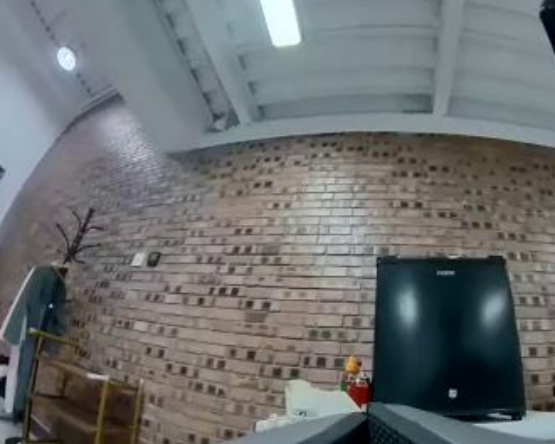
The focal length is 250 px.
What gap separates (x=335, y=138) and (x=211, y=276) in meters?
1.232

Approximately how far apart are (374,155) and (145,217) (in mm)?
1693

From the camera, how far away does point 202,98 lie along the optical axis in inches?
93.35

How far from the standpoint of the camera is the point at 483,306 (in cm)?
50.8

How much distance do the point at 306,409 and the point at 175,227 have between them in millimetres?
1596

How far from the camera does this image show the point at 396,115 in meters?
1.797

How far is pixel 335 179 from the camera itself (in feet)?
5.123

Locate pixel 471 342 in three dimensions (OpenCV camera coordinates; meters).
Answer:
(0.488, 0.297, 0.469)

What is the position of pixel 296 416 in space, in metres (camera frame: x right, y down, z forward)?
(0.013, 0.352, 0.386)

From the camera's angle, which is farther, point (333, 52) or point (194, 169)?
point (194, 169)

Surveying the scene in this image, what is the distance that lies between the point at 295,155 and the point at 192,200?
2.528 ft

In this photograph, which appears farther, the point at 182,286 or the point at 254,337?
the point at 182,286

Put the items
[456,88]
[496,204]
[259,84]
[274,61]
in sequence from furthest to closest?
[259,84] → [274,61] → [456,88] → [496,204]

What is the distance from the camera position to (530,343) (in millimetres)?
630

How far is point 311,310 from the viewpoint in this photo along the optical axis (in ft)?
3.623

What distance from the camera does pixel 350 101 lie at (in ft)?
6.845

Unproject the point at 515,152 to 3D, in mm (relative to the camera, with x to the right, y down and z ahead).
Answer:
(1554, -602, 1278)

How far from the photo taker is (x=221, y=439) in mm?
897

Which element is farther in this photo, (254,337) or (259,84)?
(259,84)

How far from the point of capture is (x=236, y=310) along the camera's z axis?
4.086 ft

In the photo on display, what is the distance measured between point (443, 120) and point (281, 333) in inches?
72.87

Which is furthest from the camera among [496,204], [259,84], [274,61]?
[259,84]

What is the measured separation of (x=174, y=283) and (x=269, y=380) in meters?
0.826
